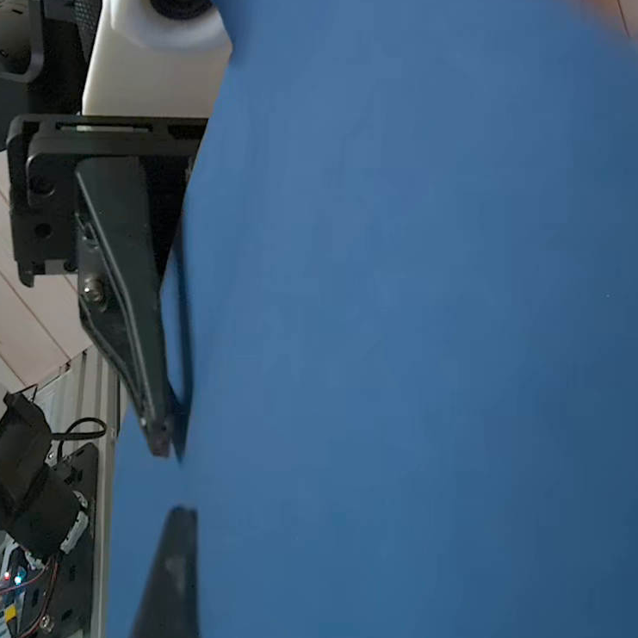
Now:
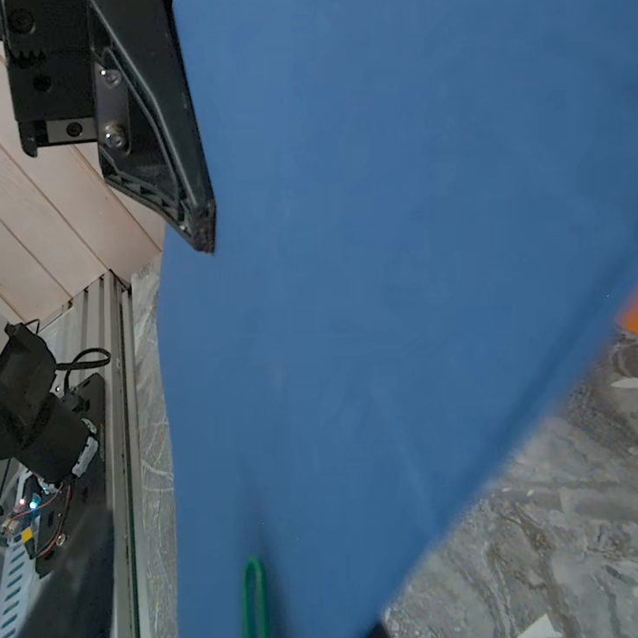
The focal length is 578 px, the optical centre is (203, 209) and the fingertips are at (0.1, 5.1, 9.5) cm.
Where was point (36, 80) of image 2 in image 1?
[38, 227]
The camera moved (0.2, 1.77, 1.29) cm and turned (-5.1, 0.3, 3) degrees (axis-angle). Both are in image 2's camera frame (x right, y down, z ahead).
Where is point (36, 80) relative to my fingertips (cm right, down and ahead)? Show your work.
Same point in image 1: (38, 227)
Lens distortion: small, but non-square pixels can throw off triangulation
Estimated depth ≈ 18.9 cm
Right of the camera ≈ -5.4 cm
Down from the camera ≈ -3.9 cm
Offset = (right, down, depth) - fingertips = (-5.4, -3.9, 18.9) - (0.1, 5.1, 9.5) = (-5.5, -9.0, 9.4) cm
Would the fingertips close on that exact spot? no
